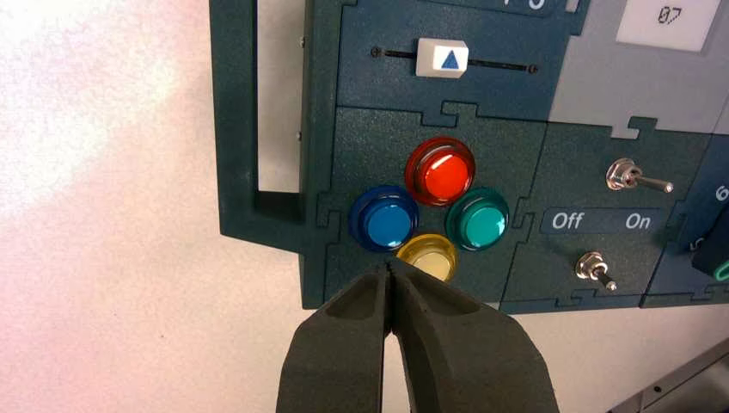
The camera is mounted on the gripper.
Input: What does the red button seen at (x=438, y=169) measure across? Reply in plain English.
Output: The red button seen at (x=438, y=169): about 30 millimeters.
